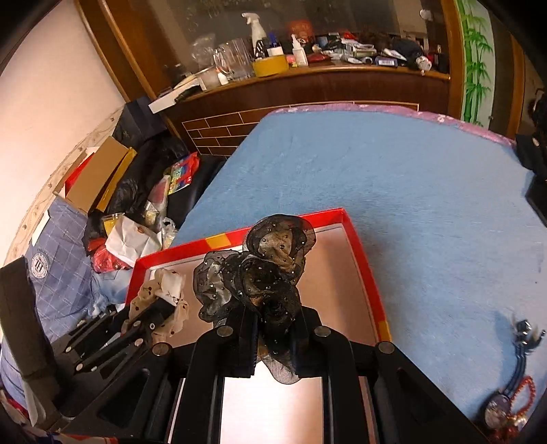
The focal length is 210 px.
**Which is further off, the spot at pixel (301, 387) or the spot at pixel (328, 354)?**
The spot at pixel (301, 387)

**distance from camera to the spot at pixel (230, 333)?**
7.8 cm

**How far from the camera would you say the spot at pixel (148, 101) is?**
80.2 cm

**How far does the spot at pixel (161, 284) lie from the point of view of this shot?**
16.2 cm

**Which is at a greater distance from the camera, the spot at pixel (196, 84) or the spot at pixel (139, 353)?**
The spot at pixel (196, 84)

